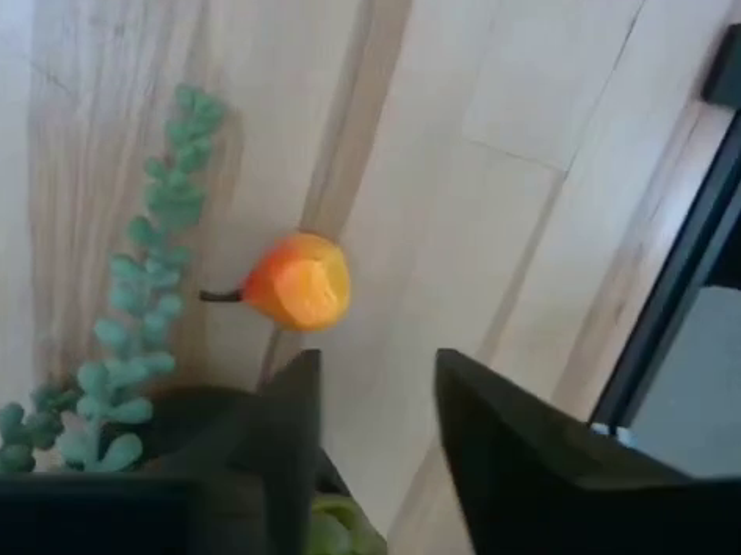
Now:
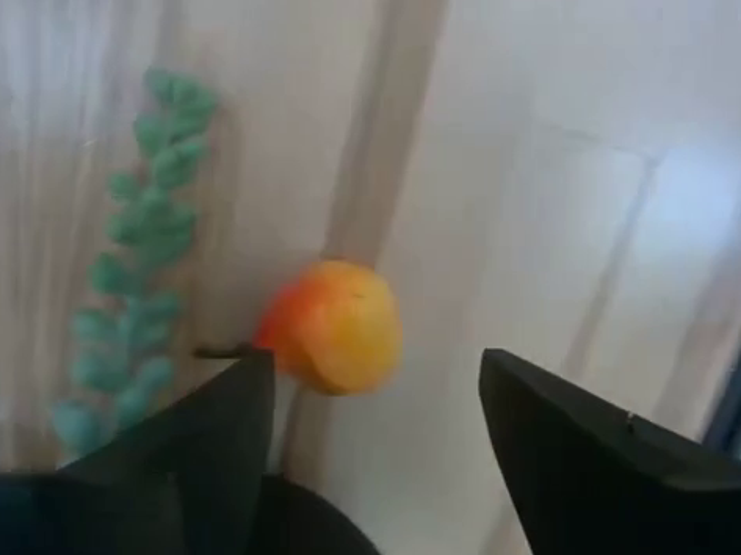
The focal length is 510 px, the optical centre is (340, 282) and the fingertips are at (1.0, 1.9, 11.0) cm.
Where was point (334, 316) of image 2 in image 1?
[300, 272]
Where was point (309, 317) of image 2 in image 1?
[284, 274]
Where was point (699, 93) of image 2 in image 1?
[602, 121]
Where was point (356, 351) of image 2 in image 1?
[316, 300]
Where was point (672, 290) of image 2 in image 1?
[575, 283]
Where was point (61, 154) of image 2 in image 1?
[112, 142]
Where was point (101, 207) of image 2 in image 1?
[138, 181]
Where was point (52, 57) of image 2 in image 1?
[110, 73]
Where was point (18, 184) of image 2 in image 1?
[79, 163]
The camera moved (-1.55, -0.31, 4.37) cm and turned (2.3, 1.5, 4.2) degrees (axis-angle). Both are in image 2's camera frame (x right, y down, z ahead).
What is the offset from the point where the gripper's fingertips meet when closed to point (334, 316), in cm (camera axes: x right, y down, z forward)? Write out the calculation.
Same point in image 1: (300, 272)
Lens distortion: small
Without the rotation = (300, 272) rotated by (-2.3, -1.5, -4.2) degrees = (287, 296)
Shift in x = 287 - 334 = -47 px
Pixels from centre = 287 - 340 = -53 px
Depth = (focal length * move right - pixels from centre * move ahead) / shift = (510 * (-1.55) - (-53) * 4.37) / (-47) = (-790.5 - (-231.61)) / (-47) = -558.89 / (-47) = 11.9 cm
Right of the camera = (x - centre x) * depth / focal length = (334 - 340) * 11.9 / 510 = -0.1 cm
Down from the camera = (y - centre y) * depth / focal length = (316 - 282) * 11.9 / 510 = 0.8 cm
From the fingertips = (right, down, depth) - fingertips = (-0.1, 0.8, 11.9) - (1.0, 1.9, 11.0) = (-1.1, -1.1, 0.9) cm
Is that point where the fingertips would close? maybe
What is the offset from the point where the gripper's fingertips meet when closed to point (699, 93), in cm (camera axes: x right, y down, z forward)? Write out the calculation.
Same point in image 1: (602, 121)
Lens distortion: small
Without the rotation = (602, 121) rotated by (-2.3, -1.5, -4.2) degrees = (571, 127)
Shift in x = 571 - 699 = -128 px
Pixels from centre = 571 - 340 = 231 px
Depth = (focal length * move right - pixels from centre * move ahead) / shift = (510 * (-1.55) - 231 * 4.37) / (-128) = (-790.5 - 1009.47) / (-128) = -1799.97 / (-128) = 14.1 cm
Right of the camera ≈ 10.1 cm
Down from the camera ≈ -5.3 cm
From the fingertips = (right, down, depth) - fingertips = (10.1, -5.3, 14.1) - (1.0, 1.9, 11.0) = (9.1, -7.2, 3.1) cm
Is that point where the fingertips would close? no
